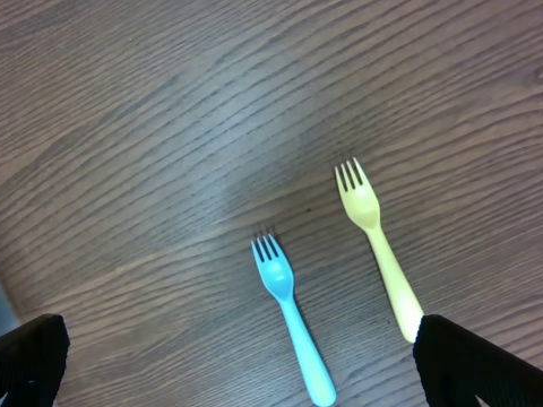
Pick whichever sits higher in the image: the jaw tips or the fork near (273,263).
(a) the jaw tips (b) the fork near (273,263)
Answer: b
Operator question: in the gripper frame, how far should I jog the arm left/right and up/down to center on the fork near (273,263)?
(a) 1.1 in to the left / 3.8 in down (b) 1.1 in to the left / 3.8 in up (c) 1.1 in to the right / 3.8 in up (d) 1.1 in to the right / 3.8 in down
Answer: d
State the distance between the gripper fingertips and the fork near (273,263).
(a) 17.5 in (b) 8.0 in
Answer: b
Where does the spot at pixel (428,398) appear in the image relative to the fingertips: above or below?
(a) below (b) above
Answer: a
